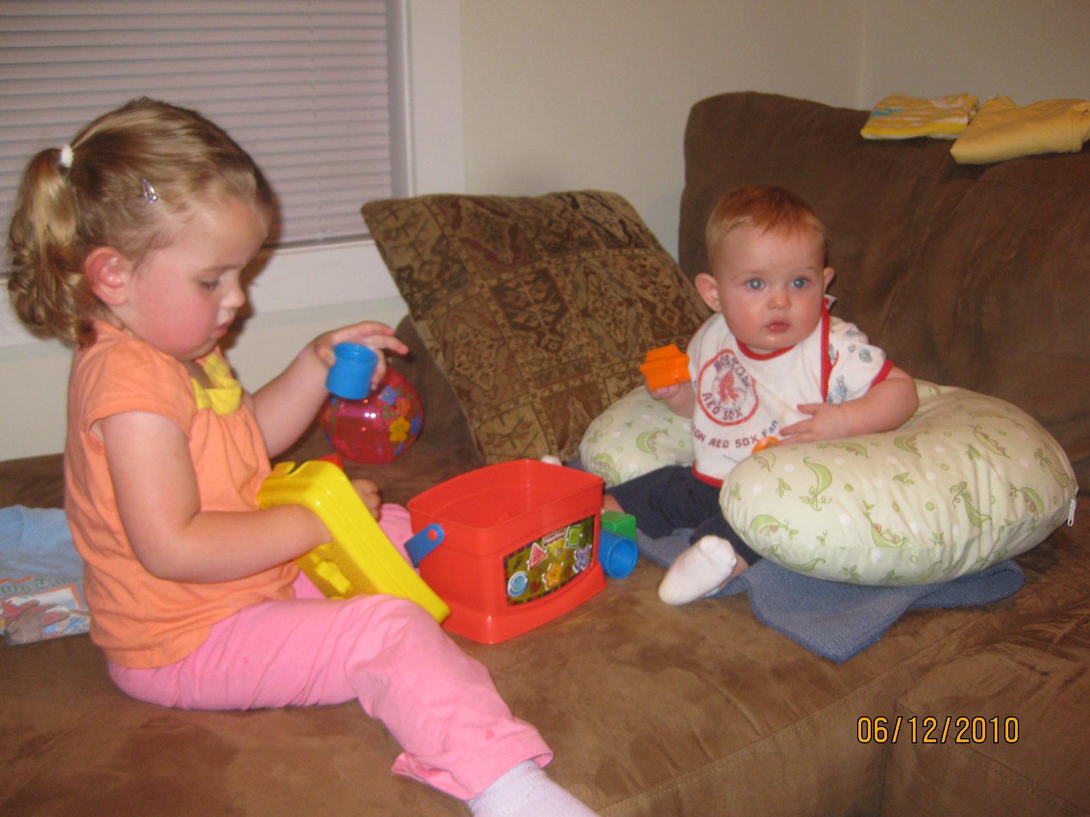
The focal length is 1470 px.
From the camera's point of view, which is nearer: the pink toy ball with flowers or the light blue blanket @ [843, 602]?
light blue blanket
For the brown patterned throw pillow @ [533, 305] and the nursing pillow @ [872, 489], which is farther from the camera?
brown patterned throw pillow
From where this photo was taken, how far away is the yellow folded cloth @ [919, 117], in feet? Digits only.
6
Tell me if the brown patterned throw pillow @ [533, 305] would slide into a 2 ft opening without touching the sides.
yes
